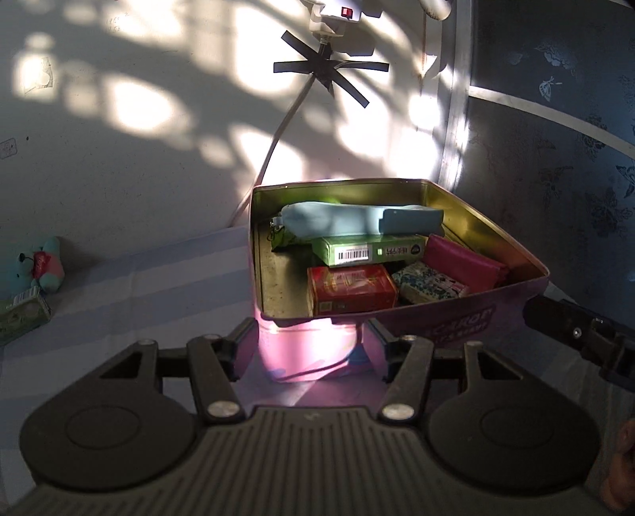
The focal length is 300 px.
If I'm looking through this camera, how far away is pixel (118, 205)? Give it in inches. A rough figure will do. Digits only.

14

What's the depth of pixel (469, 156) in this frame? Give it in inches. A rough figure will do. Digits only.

21

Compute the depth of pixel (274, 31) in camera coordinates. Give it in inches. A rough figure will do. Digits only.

14

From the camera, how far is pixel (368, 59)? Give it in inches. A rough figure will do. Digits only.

17

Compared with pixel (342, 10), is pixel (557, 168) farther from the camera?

Yes

